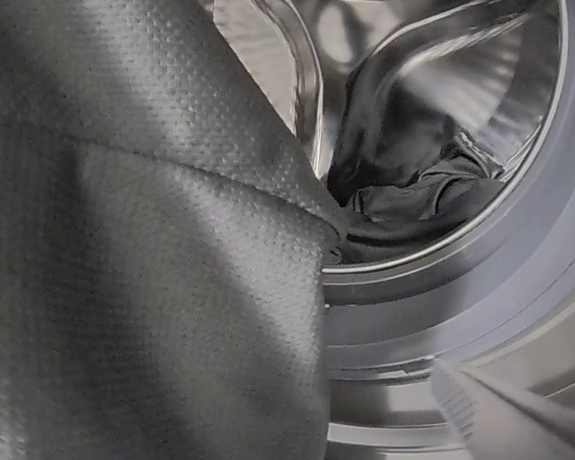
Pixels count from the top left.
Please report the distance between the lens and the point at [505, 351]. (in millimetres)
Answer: 164 millimetres
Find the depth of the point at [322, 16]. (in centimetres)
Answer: 35.3 centimetres
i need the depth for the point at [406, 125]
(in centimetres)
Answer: 43.1 centimetres
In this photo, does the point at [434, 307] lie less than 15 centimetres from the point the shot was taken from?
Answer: No
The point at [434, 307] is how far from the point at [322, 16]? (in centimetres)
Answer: 30.9 centimetres
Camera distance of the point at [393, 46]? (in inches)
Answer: 13.6 inches
